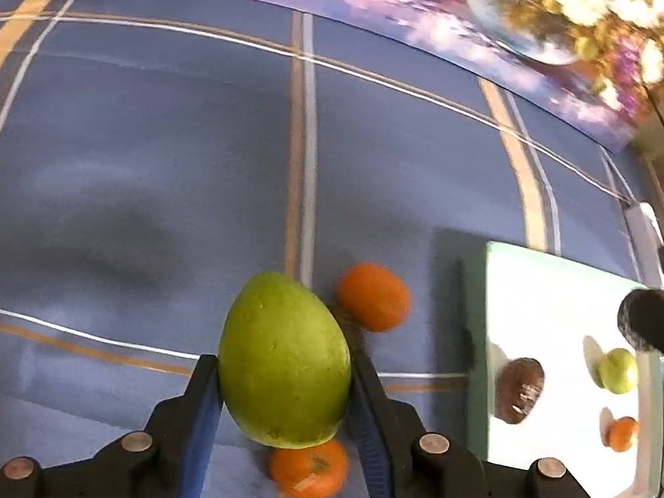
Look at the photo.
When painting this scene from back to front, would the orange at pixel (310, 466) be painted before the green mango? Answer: yes
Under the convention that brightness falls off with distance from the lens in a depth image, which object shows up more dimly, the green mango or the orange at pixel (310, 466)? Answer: the orange
